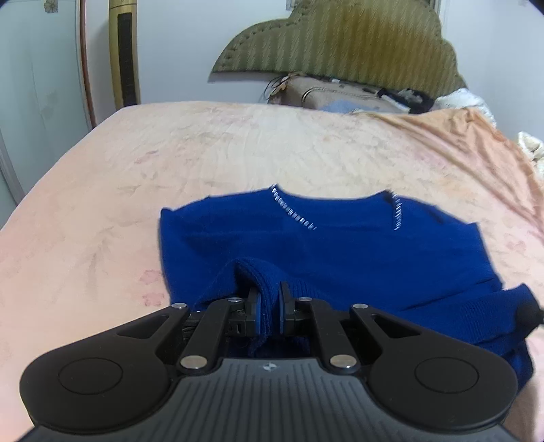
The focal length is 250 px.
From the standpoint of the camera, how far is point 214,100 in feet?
4.263

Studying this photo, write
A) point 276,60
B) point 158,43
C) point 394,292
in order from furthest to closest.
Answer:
point 276,60 → point 158,43 → point 394,292

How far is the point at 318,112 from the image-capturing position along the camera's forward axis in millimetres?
658

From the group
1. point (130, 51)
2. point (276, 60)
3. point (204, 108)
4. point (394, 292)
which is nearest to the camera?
point (394, 292)

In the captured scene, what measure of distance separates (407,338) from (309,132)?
53.0 centimetres

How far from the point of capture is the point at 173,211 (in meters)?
0.290

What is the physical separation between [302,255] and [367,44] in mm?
1555

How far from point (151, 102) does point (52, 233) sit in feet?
4.074

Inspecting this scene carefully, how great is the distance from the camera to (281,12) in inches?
39.65

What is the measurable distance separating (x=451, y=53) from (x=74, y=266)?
233.5cm

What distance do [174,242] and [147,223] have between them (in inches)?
2.45

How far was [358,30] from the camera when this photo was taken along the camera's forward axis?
1099 mm

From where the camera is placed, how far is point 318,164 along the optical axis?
17.09 inches

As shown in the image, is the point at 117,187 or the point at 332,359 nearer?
the point at 332,359

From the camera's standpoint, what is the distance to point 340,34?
3.637 feet

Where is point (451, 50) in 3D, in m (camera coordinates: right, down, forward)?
(1.387, -1.346, 1.195)

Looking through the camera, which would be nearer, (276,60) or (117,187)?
(117,187)

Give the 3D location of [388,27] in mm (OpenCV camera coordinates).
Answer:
(738, -1236, 1083)

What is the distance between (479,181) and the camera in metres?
0.478

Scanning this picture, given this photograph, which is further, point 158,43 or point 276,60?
point 276,60

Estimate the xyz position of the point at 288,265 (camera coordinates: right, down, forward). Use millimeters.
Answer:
(19, 39, 250)

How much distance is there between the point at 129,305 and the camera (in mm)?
209

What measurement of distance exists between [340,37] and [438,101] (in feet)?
2.488
